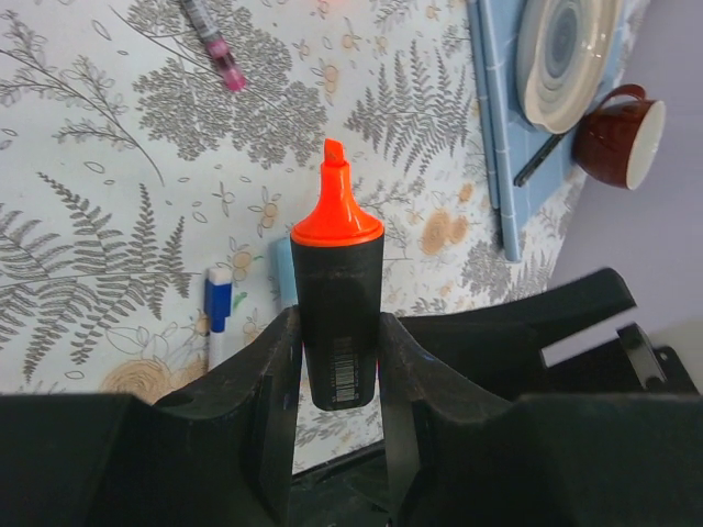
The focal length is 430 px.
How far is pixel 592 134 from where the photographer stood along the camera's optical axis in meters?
0.549

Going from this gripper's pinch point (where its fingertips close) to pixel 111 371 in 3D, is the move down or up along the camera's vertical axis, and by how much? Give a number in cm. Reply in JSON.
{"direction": "down", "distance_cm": 4.0}

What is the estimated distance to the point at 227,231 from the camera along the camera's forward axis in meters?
0.260

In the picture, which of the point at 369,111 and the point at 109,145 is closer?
the point at 109,145

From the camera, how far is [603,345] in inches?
8.19

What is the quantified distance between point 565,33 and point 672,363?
1.308 feet

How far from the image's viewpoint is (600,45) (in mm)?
497

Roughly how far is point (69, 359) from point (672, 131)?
0.788 metres

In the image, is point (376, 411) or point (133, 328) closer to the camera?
point (133, 328)

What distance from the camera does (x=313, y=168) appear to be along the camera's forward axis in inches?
11.42

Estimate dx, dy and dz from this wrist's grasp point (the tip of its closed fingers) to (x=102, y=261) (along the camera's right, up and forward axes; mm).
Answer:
(-120, 21, 66)

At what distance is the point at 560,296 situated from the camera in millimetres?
203

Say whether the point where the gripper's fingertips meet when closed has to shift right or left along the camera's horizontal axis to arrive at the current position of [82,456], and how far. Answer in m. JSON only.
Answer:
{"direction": "left", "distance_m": 0.018}

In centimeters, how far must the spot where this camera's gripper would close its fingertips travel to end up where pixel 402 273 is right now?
25.7

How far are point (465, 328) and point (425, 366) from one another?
0.115 meters

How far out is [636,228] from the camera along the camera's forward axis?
0.651 metres

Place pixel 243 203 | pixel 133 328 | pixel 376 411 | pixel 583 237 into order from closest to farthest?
pixel 133 328, pixel 243 203, pixel 376 411, pixel 583 237

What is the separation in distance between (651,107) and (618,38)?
0.139 metres

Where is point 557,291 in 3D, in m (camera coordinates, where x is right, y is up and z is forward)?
(0.103, -0.012, 0.206)

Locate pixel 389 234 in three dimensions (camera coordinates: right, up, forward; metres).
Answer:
(0.040, 0.028, 0.368)

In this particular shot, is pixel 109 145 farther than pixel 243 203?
No

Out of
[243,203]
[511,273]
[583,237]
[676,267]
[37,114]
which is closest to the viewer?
[37,114]

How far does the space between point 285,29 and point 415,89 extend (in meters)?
0.128

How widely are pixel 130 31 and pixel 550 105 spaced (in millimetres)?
438

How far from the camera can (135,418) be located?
3.5cm

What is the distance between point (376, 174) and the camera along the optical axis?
33.4 centimetres

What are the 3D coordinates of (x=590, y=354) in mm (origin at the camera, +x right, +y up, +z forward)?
(122, -43, 211)
